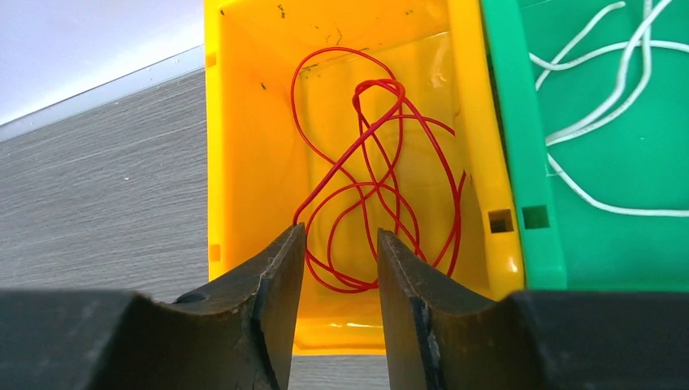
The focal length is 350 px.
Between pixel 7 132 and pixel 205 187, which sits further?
pixel 7 132

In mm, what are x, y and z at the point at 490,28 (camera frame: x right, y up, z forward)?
(48, 56, 116)

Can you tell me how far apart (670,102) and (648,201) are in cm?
4.5

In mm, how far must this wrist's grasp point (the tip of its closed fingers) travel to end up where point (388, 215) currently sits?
58

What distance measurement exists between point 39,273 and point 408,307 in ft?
1.29

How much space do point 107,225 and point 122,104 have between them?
0.11 metres

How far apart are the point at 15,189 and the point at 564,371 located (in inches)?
19.20

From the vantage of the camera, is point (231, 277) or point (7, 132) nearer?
point (231, 277)

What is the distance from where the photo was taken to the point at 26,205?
347 mm

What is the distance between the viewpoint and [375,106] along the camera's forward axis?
21.0 cm

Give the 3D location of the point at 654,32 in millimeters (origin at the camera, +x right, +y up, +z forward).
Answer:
(140, 74, 159)

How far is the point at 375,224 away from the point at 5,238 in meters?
0.40

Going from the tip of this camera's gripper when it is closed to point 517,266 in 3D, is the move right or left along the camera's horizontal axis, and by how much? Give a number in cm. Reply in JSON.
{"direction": "right", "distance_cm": 5.5}

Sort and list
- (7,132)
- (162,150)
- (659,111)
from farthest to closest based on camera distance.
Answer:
(7,132), (162,150), (659,111)

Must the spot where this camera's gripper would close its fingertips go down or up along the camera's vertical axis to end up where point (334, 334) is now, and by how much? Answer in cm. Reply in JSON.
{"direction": "down", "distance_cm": 4.8}

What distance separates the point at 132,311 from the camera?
3.6cm

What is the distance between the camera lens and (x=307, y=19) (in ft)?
0.58

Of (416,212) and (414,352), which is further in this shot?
(416,212)

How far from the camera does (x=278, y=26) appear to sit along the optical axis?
0.587ft

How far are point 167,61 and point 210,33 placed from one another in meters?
0.16

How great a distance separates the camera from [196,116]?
0.889ft

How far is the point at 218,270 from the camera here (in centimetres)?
14.7

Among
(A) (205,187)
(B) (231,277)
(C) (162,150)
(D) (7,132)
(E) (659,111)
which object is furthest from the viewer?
(D) (7,132)

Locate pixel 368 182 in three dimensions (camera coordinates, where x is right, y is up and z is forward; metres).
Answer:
(0.013, 0.008, 0.204)

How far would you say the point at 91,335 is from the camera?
3.2 cm

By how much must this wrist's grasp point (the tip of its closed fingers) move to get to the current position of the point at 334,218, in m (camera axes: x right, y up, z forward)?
(-0.004, 0.004, 0.062)

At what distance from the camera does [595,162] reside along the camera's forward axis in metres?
0.16
